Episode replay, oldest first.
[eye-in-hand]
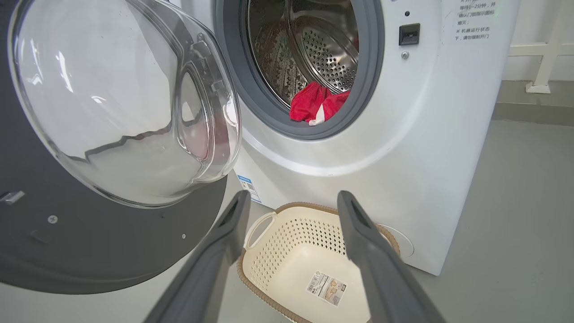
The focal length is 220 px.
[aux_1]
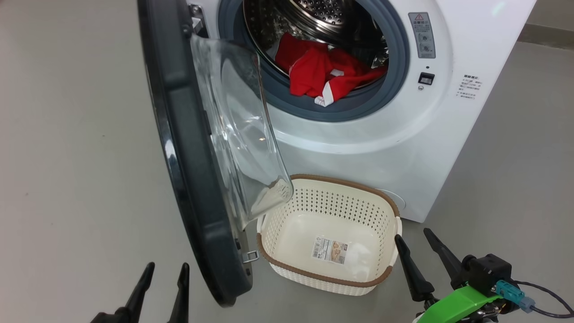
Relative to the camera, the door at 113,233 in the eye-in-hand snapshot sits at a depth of 0.223 metres.
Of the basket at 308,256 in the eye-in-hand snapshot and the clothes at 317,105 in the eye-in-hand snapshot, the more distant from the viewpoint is the basket.
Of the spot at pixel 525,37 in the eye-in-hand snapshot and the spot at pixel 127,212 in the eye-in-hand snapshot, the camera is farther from the spot at pixel 525,37 in the eye-in-hand snapshot.
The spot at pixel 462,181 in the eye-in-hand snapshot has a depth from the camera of 0.287 metres.
